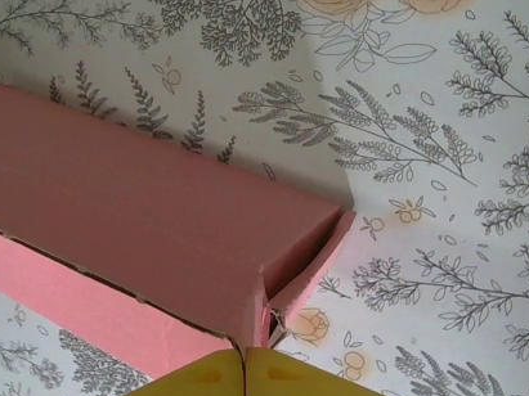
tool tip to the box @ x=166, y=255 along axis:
37 mm
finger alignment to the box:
19 mm left / 2 mm up
